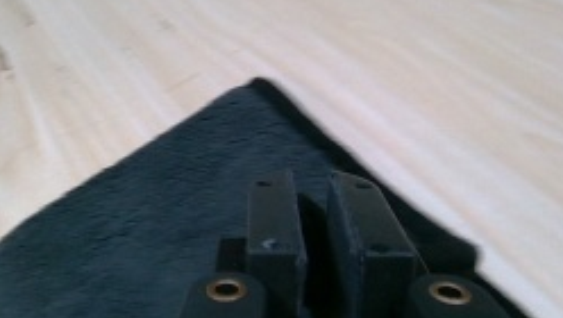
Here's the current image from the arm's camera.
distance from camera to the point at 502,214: 18.7 cm
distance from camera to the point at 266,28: 26.1 cm
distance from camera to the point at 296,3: 27.5 cm
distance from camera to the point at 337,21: 26.3 cm
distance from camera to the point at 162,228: 17.6 cm
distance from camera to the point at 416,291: 6.8 cm
